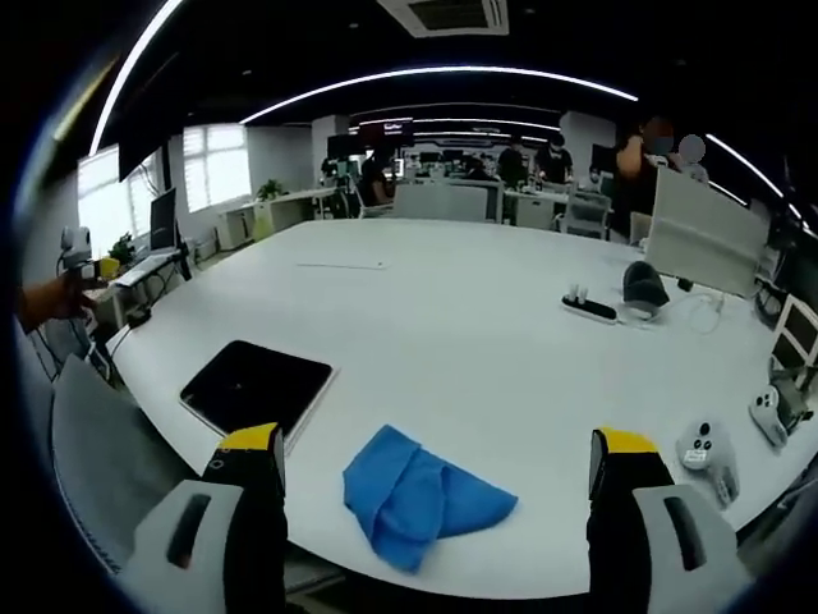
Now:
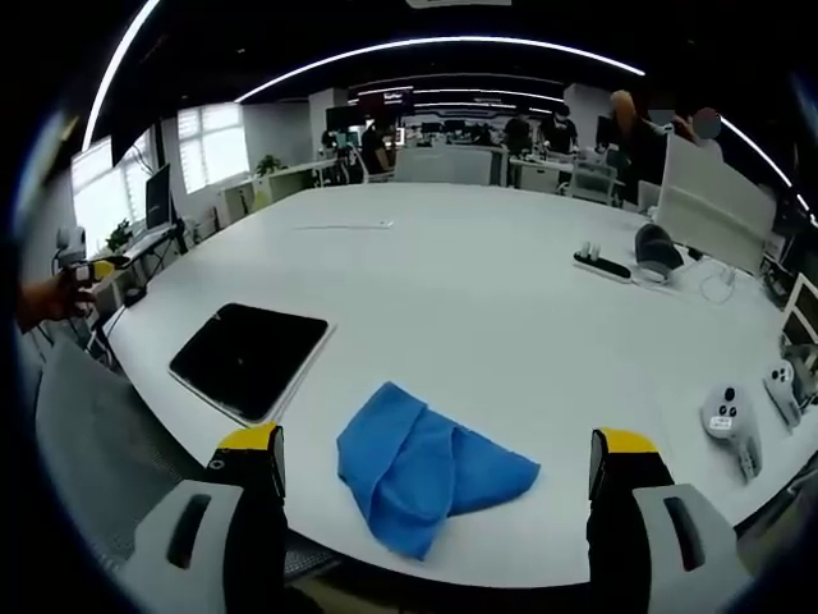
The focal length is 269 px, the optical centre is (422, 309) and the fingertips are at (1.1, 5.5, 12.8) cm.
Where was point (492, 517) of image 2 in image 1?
[476, 539]
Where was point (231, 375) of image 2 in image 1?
[240, 409]
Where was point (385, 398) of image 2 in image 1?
[384, 438]
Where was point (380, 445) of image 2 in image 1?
[380, 478]
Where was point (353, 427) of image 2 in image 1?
[357, 463]
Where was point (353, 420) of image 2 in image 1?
[357, 456]
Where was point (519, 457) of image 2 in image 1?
[500, 491]
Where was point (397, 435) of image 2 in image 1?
[395, 470]
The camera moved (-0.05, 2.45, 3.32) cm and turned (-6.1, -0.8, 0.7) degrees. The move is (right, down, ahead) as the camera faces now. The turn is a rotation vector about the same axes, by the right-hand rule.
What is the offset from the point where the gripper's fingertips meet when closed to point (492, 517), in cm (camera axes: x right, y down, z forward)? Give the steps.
Same point in image 1: (476, 539)
Lens distortion: too large to triangulate
Depth by eye ~ 14.1 cm
Right of the camera ~ 4.9 cm
Down from the camera ~ 14.5 cm
From the fingertips = (right, down, depth) - fingertips = (4.9, 14.5, 14.1) - (1.1, 5.5, 12.8) = (3.8, 9.0, 1.3) cm
Between the fingers? no
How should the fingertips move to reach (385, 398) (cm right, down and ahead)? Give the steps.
Same point in image 1: (384, 438)
Lens distortion: small
Without the rotation = (384, 438) rotated by (6.1, 0.8, -0.7) degrees = (391, 405)
Shift in y = 405 - 398 = 7 px, too small to triangulate
Depth by eye ~ 21.4 cm
Right of the camera ~ -3.1 cm
Down from the camera ~ 7.4 cm
From the fingertips = (right, down, depth) - fingertips = (-3.1, 7.4, 21.4) - (1.1, 5.5, 12.8) = (-4.2, 1.9, 8.6) cm
Between the fingers? no
